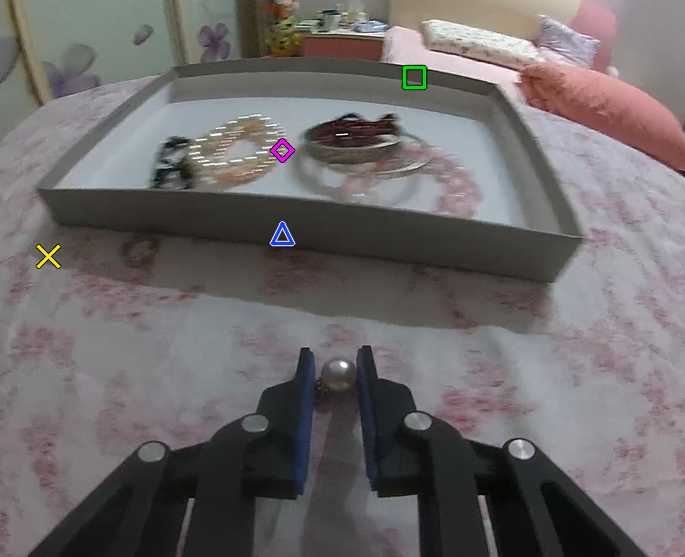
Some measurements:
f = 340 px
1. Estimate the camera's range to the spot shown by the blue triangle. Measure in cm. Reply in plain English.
The distance between the lens and the spot shown by the blue triangle is 15.6 centimeters.
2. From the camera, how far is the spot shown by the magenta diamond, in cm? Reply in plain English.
The spot shown by the magenta diamond is at a depth of 21.3 centimeters.
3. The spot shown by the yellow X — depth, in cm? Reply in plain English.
Relative to the camera, the spot shown by the yellow X sits at a depth of 16.0 centimeters.
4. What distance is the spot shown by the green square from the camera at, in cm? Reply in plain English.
The estimated depth of the spot shown by the green square from the camera is 26.4 centimeters.
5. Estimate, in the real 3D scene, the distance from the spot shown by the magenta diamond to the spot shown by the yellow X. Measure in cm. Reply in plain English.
Measured point to point, the spot shown by the magenta diamond and the spot shown by the yellow X are 17.6 centimeters apart.
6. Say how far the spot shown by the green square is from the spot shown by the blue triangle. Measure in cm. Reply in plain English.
Going straight from the spot shown by the green square to the spot shown by the blue triangle covers 21.5 centimeters.
